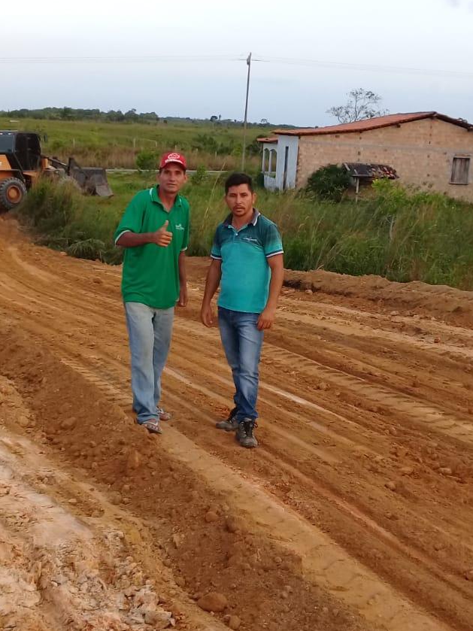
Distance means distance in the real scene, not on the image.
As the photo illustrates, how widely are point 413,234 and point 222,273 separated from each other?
9453mm

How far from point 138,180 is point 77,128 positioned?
41900 millimetres

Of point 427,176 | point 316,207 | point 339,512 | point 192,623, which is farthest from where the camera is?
point 427,176

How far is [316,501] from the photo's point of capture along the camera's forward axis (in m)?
5.11

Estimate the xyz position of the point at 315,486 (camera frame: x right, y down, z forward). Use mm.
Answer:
(477, 1033, 5319)

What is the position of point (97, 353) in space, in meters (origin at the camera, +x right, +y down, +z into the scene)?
(-1.34, 0.36, 8.43)

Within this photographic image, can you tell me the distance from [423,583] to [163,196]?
301cm

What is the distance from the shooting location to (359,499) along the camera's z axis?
203 inches

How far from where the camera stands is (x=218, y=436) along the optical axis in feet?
20.0

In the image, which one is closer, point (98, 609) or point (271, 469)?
point (98, 609)

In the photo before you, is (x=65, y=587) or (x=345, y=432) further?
(x=345, y=432)

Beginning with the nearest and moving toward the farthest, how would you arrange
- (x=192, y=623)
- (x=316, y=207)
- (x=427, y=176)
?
(x=192, y=623) → (x=316, y=207) → (x=427, y=176)

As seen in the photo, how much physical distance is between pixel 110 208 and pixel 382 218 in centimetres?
805

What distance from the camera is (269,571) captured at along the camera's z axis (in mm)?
4328

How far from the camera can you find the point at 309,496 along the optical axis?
17.0ft

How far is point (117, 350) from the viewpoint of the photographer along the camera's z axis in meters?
8.59

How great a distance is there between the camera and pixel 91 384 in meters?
7.18

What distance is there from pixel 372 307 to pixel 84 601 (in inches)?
312

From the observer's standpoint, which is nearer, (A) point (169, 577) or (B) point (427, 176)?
(A) point (169, 577)

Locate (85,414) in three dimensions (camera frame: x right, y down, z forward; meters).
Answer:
(-1.13, 0.74, 6.56)

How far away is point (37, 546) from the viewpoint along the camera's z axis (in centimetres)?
453

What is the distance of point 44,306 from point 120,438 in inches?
217

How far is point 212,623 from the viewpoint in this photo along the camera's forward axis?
399cm
